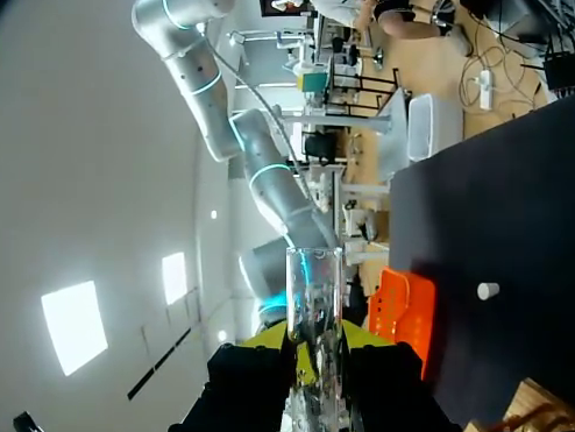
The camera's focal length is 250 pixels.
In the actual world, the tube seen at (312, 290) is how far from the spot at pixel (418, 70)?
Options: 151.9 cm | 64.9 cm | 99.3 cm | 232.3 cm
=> 232.3 cm
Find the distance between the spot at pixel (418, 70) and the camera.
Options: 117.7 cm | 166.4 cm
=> 166.4 cm
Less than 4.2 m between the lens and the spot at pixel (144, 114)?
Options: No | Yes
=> Yes
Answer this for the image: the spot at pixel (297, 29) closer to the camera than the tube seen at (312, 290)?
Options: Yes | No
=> No
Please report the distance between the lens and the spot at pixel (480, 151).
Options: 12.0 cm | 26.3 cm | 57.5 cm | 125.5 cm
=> 26.3 cm
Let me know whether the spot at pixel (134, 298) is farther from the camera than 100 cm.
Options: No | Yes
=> Yes
